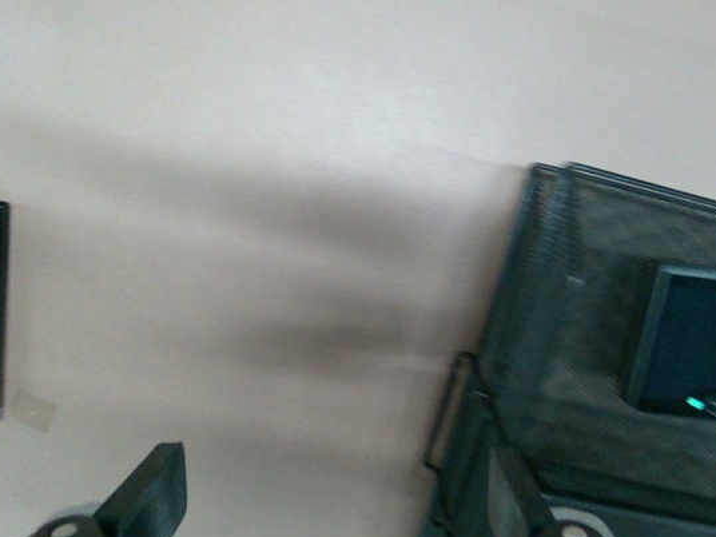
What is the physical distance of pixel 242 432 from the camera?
1.222 feet

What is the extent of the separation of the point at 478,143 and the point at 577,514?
0.718 ft

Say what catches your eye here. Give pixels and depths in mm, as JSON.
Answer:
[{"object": "black phone", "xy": [709, 342], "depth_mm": 267}]

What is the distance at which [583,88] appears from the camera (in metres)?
0.321

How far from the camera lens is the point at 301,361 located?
0.361m

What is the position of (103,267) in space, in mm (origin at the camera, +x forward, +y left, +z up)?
(352, 171, 0)

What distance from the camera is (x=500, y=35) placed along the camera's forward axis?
1.038 ft

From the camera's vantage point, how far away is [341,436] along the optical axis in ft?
1.217

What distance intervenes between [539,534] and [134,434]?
33.8cm

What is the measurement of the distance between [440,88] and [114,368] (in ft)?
0.954

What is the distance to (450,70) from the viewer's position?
32.1cm

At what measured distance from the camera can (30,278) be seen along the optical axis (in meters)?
0.355

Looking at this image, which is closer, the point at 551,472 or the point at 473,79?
the point at 551,472

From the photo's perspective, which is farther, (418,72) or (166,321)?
(166,321)

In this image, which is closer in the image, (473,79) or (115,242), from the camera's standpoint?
(473,79)

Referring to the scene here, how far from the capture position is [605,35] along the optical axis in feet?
1.031

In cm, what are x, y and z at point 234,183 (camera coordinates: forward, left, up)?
(33.8, 8.0, 5.5)

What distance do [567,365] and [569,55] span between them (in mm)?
205
